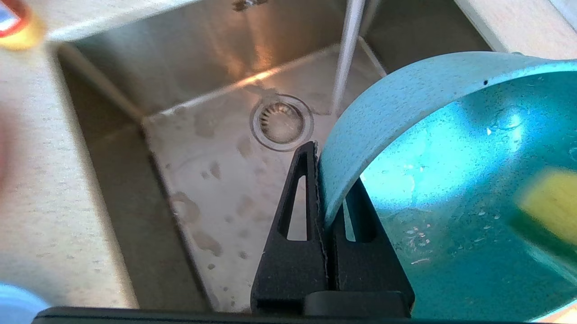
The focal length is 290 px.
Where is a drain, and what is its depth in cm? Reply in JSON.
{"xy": [281, 117], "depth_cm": 55.8}
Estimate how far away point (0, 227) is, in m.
0.263
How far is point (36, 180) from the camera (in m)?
0.280
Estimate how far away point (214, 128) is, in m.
0.538
